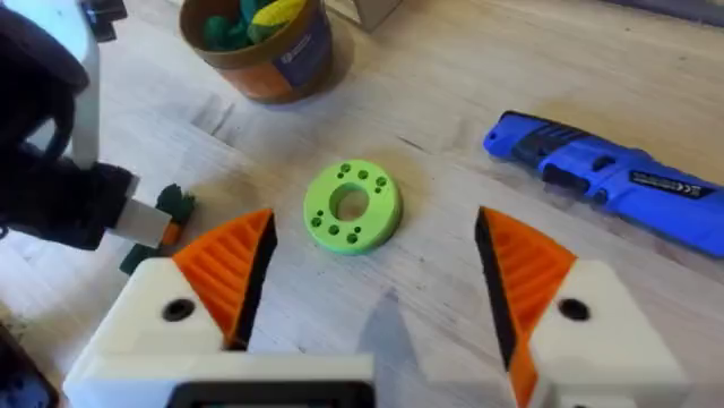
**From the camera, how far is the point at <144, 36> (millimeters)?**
Around 570 mm.

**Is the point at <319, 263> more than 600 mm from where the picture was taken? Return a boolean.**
false

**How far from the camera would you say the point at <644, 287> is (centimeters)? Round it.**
It's roughly 31 cm from the lens.

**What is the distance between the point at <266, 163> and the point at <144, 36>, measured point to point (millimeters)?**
It's about 306 mm.

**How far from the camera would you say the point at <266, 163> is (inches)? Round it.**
The depth is 17 in.

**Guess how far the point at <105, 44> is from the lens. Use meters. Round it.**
It's 0.59 m away.

